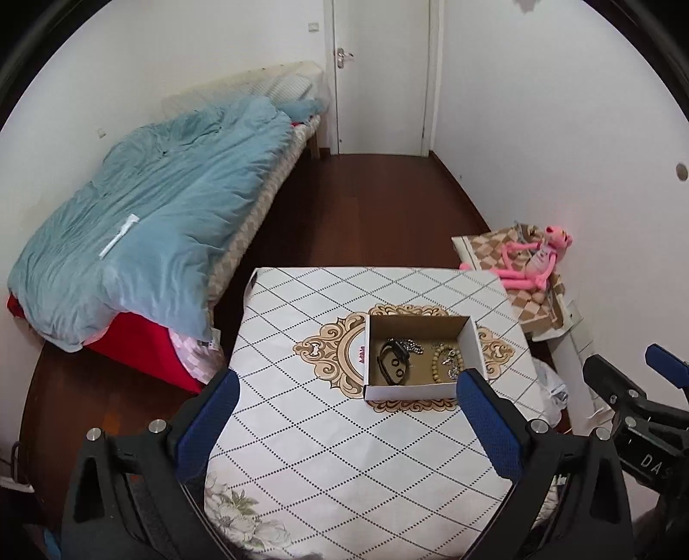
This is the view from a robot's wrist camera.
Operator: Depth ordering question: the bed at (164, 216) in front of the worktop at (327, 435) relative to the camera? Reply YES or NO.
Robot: NO
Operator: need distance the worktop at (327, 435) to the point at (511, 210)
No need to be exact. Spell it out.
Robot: one hundred twenty-five centimetres
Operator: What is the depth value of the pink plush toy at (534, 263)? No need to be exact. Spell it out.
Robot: seventy-eight centimetres
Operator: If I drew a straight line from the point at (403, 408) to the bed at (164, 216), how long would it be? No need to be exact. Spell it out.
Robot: sixty-two centimetres
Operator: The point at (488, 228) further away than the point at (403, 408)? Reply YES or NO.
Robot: YES
